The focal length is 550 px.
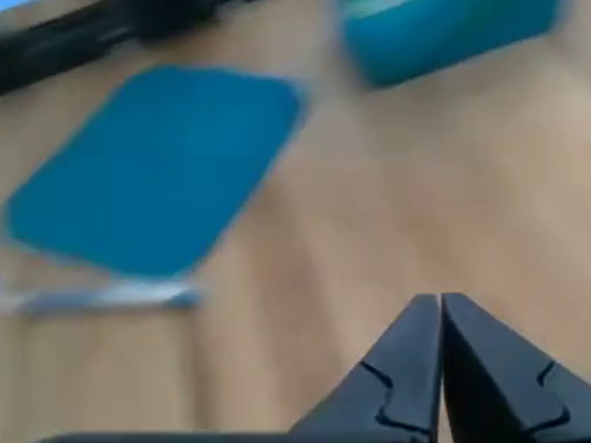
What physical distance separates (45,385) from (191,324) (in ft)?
0.289

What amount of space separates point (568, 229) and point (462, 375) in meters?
0.251

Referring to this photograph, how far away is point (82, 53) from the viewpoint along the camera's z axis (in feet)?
1.852

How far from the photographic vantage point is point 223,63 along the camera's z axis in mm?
501

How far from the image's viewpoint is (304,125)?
0.418 m

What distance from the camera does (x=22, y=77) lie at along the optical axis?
1.860 ft

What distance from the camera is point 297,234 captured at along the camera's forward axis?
0.355 m

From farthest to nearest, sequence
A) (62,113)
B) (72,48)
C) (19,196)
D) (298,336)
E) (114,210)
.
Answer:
(72,48)
(62,113)
(19,196)
(114,210)
(298,336)

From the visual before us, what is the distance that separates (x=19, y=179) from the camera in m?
0.478

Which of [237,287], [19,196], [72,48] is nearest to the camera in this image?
[237,287]

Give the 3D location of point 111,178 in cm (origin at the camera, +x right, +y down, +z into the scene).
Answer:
(-13.4, -3.3, 44.2)

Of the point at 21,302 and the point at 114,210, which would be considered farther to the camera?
the point at 114,210

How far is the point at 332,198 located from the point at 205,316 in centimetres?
10.7

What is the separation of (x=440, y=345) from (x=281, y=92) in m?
0.390

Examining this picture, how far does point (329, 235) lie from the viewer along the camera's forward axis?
34.6 cm

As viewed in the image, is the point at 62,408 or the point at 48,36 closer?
the point at 62,408

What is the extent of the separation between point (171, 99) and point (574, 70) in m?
0.324

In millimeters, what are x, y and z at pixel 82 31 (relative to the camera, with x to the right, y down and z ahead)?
(-199, -181, 566)

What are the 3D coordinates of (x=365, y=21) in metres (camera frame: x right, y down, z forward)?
(0.049, -0.137, 0.374)

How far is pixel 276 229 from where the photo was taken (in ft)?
1.189

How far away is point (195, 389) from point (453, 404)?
9.60 inches

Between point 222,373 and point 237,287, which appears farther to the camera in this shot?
point 237,287

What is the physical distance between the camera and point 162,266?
37.1 centimetres
